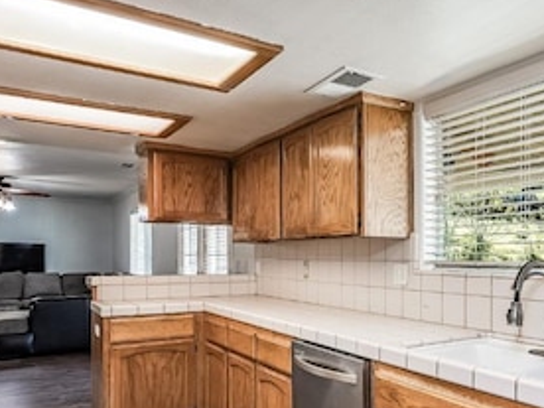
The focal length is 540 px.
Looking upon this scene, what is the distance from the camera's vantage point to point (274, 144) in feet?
12.4

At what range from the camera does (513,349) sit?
1.94 m

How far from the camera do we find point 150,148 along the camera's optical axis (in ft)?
14.2

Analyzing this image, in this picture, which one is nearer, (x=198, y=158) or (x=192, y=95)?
(x=192, y=95)

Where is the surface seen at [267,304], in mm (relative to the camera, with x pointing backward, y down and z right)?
(-3766, 698, -18)

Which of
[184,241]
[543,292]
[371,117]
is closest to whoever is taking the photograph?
[543,292]

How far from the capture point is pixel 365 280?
312cm

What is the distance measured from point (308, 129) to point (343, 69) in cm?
87

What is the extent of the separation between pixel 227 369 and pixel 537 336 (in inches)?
77.4

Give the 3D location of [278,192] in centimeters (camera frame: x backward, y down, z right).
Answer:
(-367, -6, 7)

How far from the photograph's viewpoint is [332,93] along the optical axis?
9.21 ft

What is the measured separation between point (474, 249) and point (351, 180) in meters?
0.73

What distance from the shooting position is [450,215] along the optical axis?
2601 mm

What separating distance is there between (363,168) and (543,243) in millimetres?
997

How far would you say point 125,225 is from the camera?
10490mm

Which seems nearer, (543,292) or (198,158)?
(543,292)

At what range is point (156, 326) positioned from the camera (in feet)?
12.2

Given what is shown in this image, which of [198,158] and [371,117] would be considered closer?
[371,117]

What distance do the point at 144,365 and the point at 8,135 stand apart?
1871 millimetres

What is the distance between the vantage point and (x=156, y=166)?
4367 mm

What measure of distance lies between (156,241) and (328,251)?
17.8ft

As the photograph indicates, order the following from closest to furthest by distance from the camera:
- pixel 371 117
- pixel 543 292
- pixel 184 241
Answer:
pixel 543 292 → pixel 371 117 → pixel 184 241

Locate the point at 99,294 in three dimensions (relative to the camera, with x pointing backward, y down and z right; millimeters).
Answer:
(-3906, 628, -1098)
